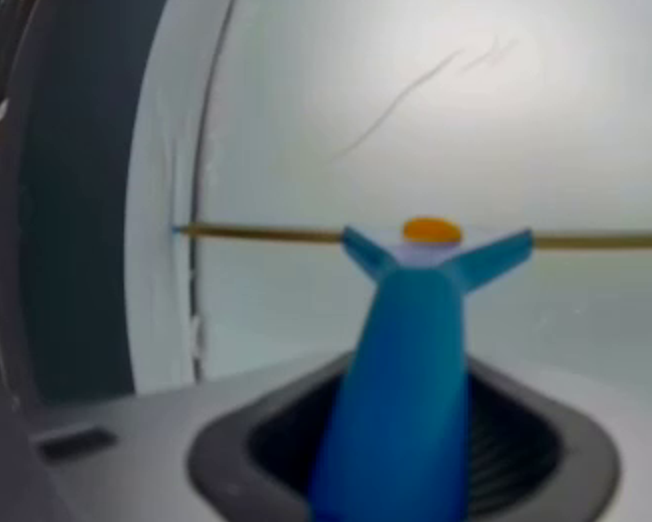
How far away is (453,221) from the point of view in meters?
0.15

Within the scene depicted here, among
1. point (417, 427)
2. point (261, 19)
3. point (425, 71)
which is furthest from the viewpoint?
point (261, 19)

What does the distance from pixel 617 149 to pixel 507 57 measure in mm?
83

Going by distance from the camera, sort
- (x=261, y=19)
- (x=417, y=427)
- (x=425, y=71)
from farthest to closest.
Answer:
1. (x=261, y=19)
2. (x=425, y=71)
3. (x=417, y=427)

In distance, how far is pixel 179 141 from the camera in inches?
7.93

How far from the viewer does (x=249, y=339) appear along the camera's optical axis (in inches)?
8.85

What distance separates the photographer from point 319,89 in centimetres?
17.3

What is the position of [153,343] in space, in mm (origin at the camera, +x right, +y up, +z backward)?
(-125, -61, -215)

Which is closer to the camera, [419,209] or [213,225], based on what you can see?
[419,209]

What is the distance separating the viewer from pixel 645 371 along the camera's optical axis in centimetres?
11.3

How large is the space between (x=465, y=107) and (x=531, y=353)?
14.6cm

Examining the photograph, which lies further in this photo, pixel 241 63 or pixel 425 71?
pixel 241 63

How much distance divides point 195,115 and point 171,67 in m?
0.04

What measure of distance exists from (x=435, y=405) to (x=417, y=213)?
10.9 centimetres

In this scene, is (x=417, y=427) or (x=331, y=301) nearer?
(x=417, y=427)

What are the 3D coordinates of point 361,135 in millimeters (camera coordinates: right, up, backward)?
(19, 74, -166)

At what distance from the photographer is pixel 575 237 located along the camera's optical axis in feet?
0.41

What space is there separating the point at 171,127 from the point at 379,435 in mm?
216

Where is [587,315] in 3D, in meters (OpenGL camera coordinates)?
(0.139, -0.036, -0.126)

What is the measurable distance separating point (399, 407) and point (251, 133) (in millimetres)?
190

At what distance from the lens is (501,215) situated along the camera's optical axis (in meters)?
0.14

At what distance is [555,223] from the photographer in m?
0.13

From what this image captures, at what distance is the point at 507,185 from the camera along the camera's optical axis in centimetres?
13.5
